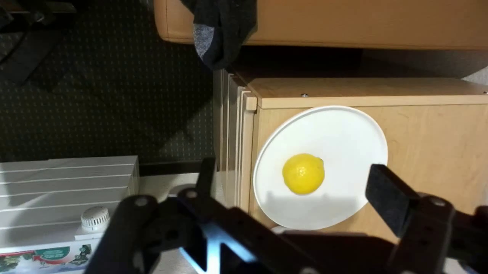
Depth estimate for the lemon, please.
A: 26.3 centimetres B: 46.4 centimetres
B: 46.4 centimetres
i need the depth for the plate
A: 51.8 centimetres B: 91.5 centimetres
A: 51.8 centimetres
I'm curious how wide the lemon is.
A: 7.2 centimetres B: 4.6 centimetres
A: 7.2 centimetres
